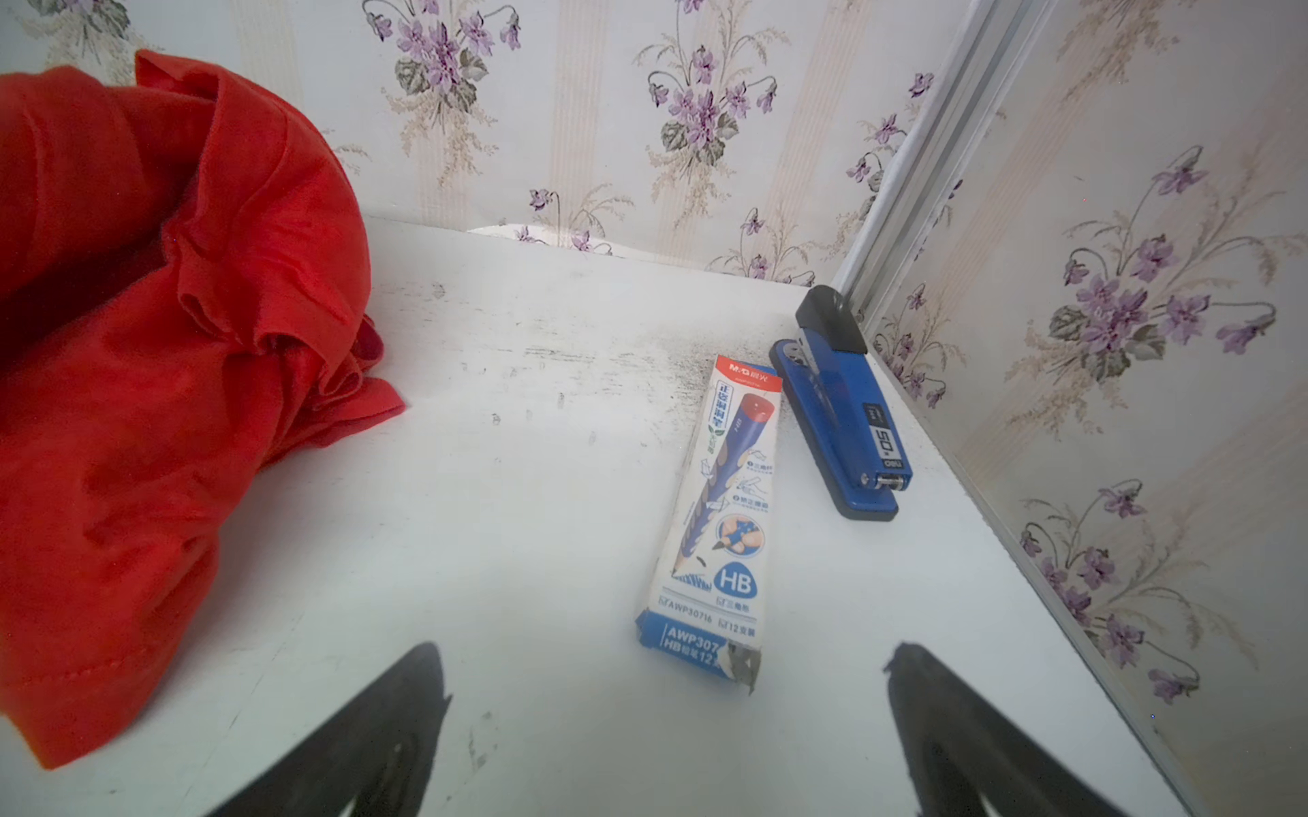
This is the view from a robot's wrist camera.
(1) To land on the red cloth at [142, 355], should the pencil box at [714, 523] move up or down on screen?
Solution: up
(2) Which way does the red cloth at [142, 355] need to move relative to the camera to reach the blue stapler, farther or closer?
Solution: farther
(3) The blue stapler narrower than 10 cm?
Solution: yes
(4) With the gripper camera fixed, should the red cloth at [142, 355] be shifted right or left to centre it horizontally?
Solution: right
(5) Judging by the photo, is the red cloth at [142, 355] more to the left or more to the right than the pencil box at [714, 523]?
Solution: left
